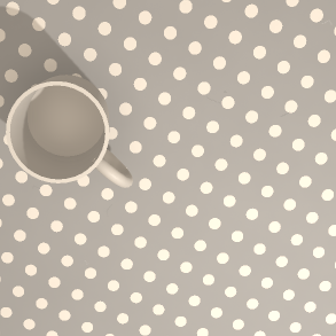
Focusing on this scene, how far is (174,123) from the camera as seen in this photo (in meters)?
0.48

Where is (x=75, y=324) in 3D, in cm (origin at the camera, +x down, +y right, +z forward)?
(15.3, -9.1, 51.3)

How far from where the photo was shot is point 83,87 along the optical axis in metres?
0.38

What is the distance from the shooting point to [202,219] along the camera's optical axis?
0.50 meters

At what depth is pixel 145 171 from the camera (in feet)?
1.59

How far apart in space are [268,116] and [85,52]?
174 mm

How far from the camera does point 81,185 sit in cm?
48.2

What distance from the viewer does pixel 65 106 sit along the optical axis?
1.511 ft

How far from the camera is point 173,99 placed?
47.4 centimetres

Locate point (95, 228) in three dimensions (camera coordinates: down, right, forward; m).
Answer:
(0.057, -0.068, 0.493)

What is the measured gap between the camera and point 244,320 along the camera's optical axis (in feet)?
1.74

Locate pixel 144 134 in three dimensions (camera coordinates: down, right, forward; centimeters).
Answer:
(-3.0, -2.2, 47.8)

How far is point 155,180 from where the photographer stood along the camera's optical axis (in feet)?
1.60
